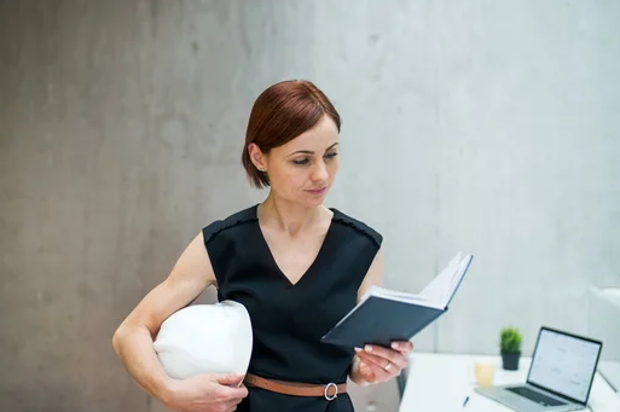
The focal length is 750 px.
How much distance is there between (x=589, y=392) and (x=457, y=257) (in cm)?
112

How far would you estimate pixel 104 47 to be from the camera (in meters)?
3.35

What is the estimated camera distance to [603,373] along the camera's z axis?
2.90 metres

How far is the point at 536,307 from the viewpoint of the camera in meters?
3.09

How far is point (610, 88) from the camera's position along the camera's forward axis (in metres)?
2.99

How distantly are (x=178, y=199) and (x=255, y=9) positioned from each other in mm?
899

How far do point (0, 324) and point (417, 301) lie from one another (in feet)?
8.41

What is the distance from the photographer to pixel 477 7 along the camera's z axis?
307 cm

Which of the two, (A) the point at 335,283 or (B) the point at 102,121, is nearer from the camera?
(A) the point at 335,283

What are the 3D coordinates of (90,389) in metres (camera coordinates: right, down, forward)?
(-1.00, 0.84, 3.44)

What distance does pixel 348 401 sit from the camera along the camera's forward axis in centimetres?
200

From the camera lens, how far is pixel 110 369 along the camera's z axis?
3409 millimetres

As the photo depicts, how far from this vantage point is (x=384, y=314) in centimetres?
161

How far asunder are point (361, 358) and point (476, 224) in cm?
143

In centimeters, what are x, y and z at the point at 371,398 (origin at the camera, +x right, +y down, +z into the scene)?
(27, 83, 326)

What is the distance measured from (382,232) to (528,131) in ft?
2.40

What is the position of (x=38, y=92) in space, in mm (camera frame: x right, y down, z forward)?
(-1234, -516, 3408)

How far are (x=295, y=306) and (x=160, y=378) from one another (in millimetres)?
366

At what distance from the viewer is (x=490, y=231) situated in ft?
10.1

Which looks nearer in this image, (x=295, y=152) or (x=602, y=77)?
(x=295, y=152)

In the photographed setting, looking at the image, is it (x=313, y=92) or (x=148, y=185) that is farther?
(x=148, y=185)
